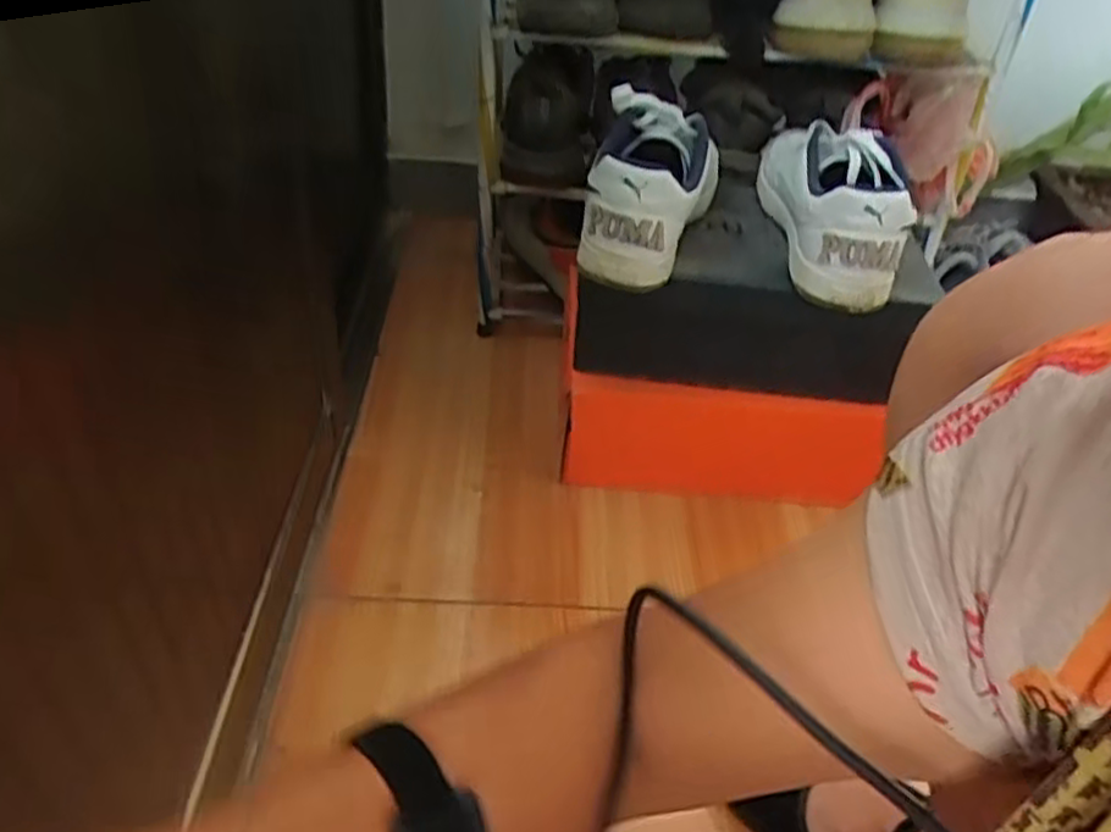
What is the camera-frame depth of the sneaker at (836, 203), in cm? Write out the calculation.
Edges: (823, 120), (823, 305)
Physical span across the line of sight ~ 17.1 cm
Span in the image = 305 - 120 = 185 px
Focal length ~ 840 px
Depth = focal length * physical span / span in the image = 840 * 17.1 / 185 = 77.6 cm
